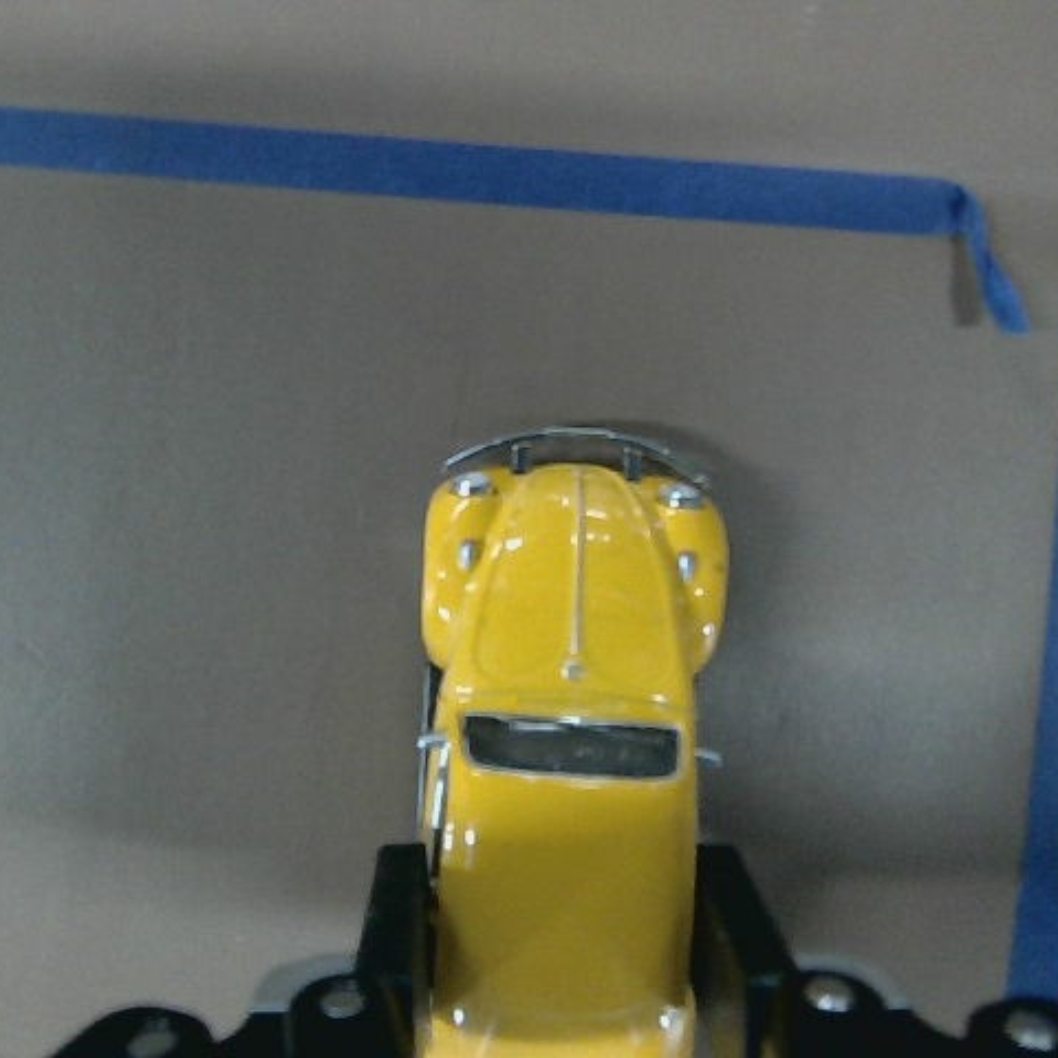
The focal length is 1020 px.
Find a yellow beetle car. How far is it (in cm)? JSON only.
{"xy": [578, 538], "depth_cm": 15.2}
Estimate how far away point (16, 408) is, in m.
0.181
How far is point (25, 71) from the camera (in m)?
0.179
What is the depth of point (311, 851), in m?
0.184
